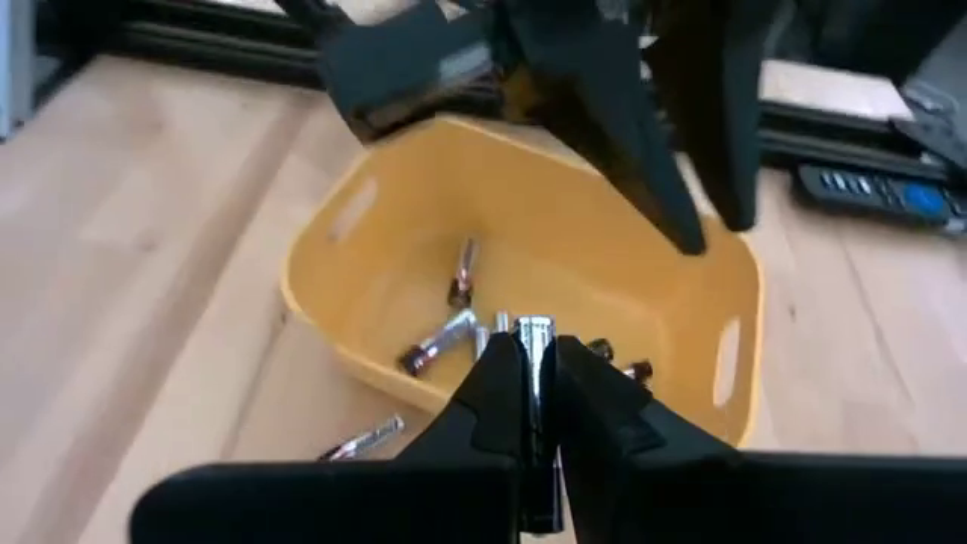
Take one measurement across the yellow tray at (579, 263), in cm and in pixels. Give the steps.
True span ~ 21.3 cm
Edges: (316, 217), (756, 381)
Apparent span = sqrt((756 - 316)**2 + (381 - 217)**2) = 470 px
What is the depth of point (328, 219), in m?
0.249
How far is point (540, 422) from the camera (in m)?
0.087
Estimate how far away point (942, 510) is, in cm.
3.6
